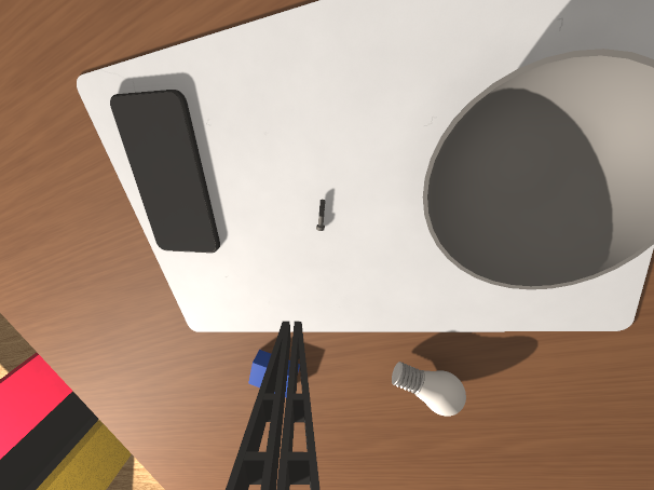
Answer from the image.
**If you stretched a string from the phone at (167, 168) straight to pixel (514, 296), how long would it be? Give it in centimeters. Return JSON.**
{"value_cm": 34.5}

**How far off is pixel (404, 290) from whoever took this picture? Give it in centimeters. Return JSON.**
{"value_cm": 31.2}

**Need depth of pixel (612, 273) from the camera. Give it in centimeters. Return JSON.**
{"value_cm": 26.4}

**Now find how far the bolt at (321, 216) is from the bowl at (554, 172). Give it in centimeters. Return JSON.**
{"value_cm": 18.3}

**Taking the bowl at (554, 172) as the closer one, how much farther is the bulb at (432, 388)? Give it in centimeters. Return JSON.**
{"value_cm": 8.6}

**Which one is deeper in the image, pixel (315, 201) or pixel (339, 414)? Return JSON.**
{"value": "pixel (339, 414)"}

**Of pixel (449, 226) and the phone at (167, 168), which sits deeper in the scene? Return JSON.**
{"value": "phone at (167, 168)"}

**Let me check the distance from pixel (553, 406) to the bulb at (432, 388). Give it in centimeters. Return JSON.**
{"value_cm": 14.1}

